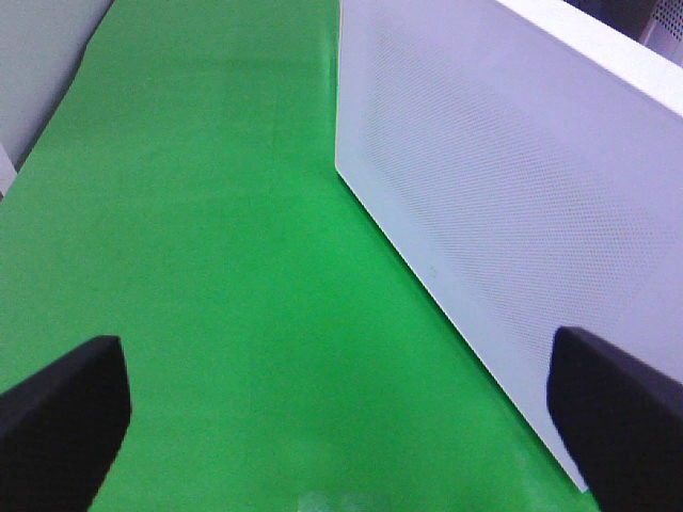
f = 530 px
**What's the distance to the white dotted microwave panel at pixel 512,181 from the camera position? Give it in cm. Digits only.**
28.8

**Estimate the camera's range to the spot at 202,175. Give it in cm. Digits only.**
52.5

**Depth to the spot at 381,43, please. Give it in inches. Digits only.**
14.2

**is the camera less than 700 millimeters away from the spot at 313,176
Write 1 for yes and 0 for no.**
1

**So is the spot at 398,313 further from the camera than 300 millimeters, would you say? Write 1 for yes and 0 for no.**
1

